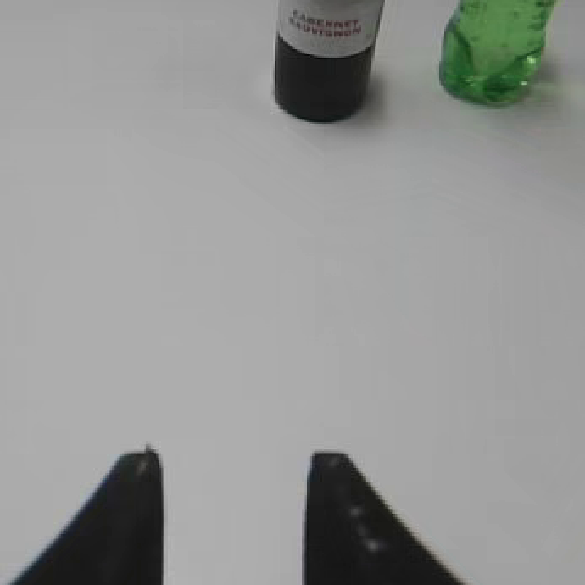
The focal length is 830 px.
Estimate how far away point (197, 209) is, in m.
0.48
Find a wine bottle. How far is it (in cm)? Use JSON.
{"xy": [329, 5], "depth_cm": 46.7}
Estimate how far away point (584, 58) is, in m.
0.57
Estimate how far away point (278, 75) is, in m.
0.53
